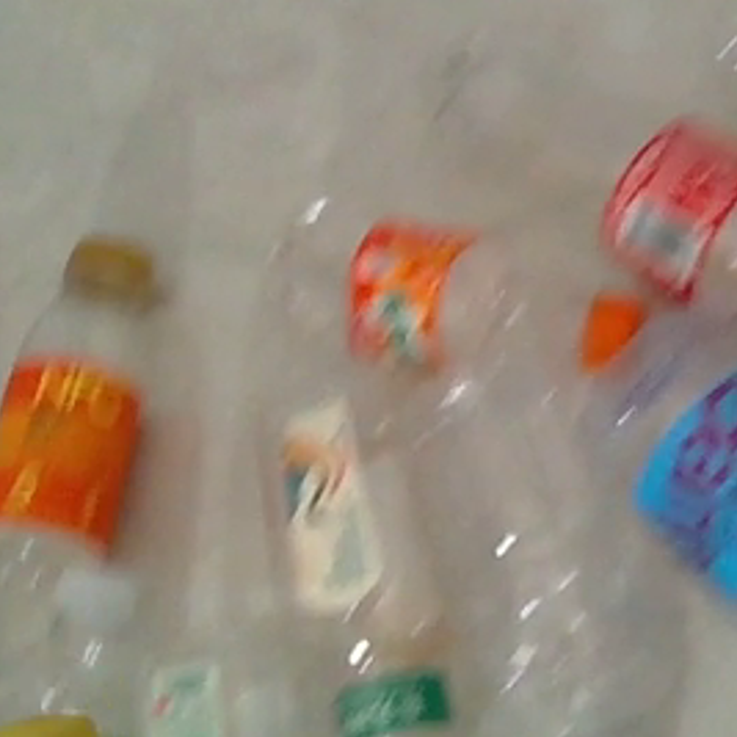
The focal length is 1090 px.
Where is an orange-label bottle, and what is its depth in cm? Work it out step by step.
Position in the image: (59, 454)
Edge pixels: (40, 526), (80, 366)
Span in the image = sqrt((80 - 40)^2 + (526 - 366)^2) = 165 px
Real span ≈ 7.1 cm
Distance from the camera = focal length * real span / span in the image = 1090 * 7.1 / 165 = 46.9 cm
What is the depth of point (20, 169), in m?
0.618
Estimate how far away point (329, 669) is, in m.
0.391
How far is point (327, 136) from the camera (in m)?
0.544
